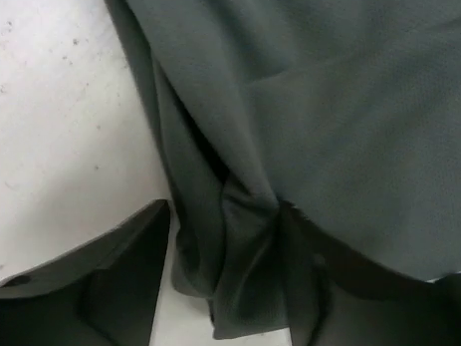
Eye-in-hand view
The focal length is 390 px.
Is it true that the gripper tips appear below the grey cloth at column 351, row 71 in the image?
yes

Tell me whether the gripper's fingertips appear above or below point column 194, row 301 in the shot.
above

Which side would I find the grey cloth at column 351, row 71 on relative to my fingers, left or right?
right

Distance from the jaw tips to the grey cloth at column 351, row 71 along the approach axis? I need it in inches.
1.4 inches

